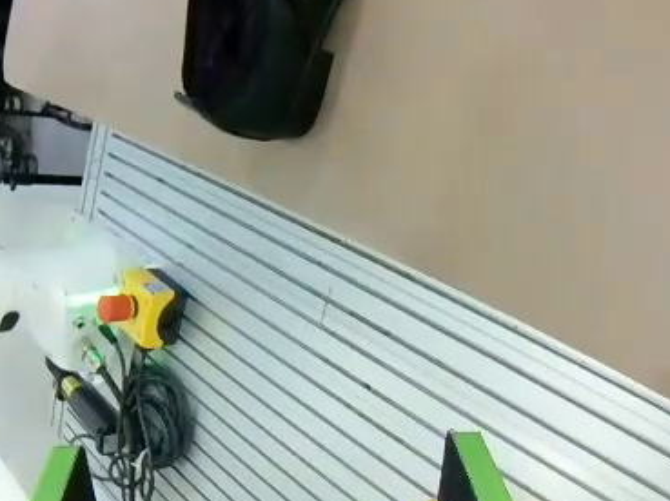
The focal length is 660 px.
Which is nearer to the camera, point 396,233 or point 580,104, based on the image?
point 580,104

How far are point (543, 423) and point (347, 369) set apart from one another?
21.4cm

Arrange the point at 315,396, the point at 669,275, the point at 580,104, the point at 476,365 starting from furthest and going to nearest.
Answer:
the point at 315,396, the point at 476,365, the point at 580,104, the point at 669,275

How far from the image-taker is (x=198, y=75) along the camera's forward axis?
0.452 meters

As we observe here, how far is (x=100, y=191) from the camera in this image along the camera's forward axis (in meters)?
0.954

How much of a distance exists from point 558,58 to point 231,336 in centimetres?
52.5

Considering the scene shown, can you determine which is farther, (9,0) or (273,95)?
(9,0)

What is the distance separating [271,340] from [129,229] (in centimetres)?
31.0

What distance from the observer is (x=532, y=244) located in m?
0.387

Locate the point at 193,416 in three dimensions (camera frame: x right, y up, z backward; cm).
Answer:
(-18.2, -21.7, -82.5)

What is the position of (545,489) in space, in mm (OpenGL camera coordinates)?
(184, -201, -521)

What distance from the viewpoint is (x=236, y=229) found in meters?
0.757

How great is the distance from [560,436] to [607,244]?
8.83 inches

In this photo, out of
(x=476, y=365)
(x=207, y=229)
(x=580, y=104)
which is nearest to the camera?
(x=580, y=104)

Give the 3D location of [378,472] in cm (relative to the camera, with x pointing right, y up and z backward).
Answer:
(4.7, -22.3, -63.8)

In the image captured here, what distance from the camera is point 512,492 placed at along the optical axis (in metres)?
0.542

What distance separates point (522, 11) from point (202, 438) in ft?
2.138

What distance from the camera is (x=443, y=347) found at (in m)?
0.586

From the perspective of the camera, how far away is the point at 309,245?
26.98 inches

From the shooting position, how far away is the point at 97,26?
2.279 feet

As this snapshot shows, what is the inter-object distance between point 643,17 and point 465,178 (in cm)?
15.2

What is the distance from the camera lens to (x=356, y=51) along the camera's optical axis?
1.522 feet

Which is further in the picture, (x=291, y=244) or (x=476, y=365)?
(x=291, y=244)
